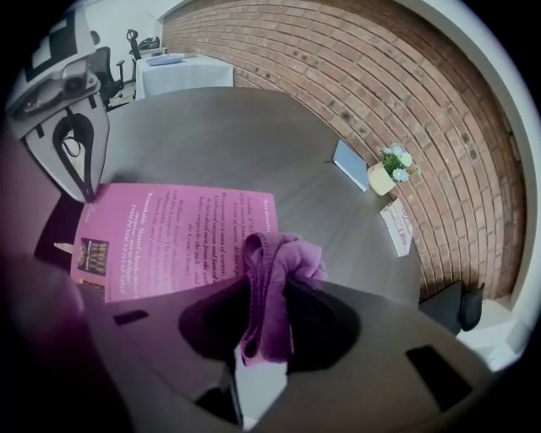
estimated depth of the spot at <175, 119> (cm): 19.6
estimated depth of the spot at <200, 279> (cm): 9.8
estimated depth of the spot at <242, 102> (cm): 30.8
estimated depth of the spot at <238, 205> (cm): 14.0
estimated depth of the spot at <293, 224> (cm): 19.6
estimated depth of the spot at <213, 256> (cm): 11.0
